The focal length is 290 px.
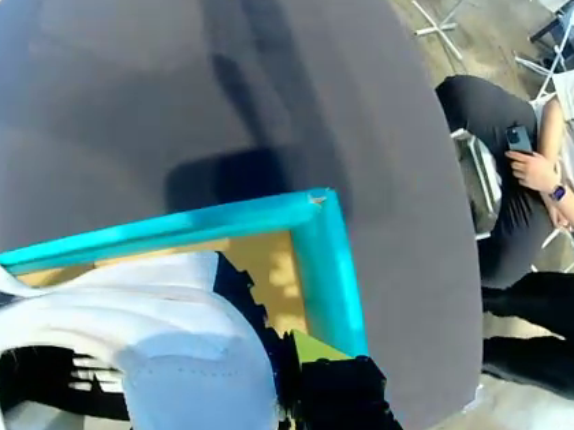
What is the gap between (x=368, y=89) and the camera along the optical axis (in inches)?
12.68

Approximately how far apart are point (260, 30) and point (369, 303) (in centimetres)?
35.2

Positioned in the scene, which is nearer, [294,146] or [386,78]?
[294,146]

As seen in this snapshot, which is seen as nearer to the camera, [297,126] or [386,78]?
[297,126]

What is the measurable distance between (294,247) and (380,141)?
0.160 metres

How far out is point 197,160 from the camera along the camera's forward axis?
0.937 feet

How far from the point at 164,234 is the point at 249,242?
0.424 feet

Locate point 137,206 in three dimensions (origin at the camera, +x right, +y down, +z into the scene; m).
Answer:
(-0.155, -0.009, 0.272)

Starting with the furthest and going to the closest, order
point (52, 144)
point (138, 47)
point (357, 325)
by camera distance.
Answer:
point (138, 47), point (52, 144), point (357, 325)

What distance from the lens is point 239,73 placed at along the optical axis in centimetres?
30.2

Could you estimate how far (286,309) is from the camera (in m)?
0.275

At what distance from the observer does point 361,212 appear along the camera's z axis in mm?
303

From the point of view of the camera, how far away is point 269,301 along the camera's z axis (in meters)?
0.274

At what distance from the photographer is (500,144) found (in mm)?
644

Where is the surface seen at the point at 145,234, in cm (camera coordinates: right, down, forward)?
(-7.4, 1.0, 13.8)

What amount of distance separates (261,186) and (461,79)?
0.671 m

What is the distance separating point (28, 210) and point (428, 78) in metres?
0.559

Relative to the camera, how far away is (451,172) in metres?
0.327

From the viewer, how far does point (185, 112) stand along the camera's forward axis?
0.289 m

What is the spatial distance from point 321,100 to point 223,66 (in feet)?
0.399

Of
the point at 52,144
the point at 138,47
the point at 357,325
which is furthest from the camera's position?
the point at 138,47

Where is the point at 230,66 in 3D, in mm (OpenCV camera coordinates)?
(-64, -175, 302)
